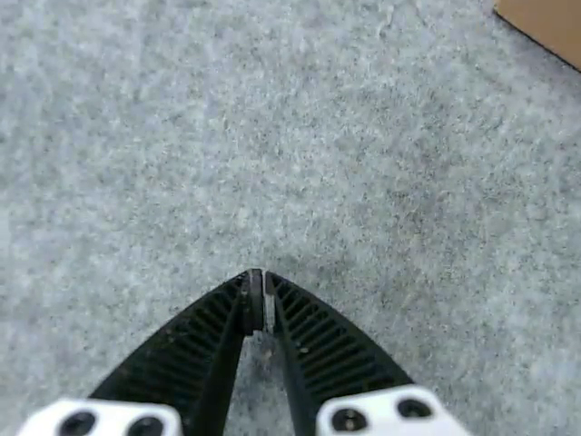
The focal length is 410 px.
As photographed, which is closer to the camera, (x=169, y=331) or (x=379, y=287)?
(x=169, y=331)

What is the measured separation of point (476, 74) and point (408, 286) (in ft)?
0.31

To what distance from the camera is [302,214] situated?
0.15m

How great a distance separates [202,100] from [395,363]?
0.11 metres

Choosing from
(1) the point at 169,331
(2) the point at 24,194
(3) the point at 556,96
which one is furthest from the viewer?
(3) the point at 556,96

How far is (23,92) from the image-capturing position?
0.456 ft

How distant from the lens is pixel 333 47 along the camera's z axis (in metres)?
0.16

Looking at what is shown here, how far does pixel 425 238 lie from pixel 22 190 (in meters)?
0.14

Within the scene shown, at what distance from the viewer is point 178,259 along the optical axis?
13.7cm

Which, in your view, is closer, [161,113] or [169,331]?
[169,331]

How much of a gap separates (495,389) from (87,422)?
13.6 centimetres

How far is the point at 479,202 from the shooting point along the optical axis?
0.528ft

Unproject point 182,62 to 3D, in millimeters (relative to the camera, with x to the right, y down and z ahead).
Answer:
(-36, -56, 153)

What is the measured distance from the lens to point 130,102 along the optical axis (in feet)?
0.47

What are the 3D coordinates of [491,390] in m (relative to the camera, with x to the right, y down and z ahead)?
(0.076, 0.063, 0.148)

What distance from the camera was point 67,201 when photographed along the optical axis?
0.440 feet

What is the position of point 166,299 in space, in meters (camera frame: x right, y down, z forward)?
(-0.037, 0.028, 0.134)

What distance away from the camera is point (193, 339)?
99 mm

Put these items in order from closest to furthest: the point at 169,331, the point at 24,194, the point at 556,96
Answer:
the point at 169,331 → the point at 24,194 → the point at 556,96

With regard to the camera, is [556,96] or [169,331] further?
[556,96]

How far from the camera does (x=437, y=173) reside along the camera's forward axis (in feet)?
0.53

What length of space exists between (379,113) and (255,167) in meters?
0.05

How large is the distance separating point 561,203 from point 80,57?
19.2 centimetres
